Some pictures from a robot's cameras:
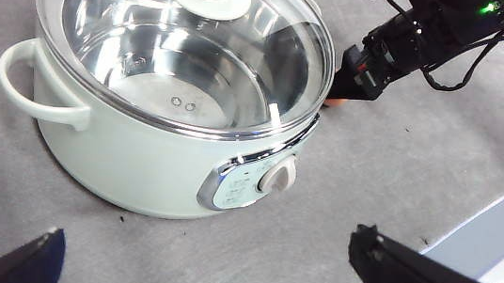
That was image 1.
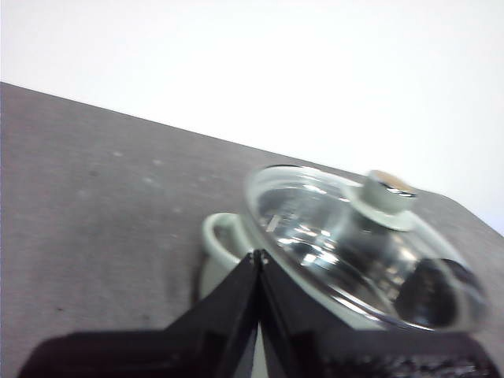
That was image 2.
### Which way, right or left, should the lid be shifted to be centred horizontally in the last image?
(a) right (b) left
b

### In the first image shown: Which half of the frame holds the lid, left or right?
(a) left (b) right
a

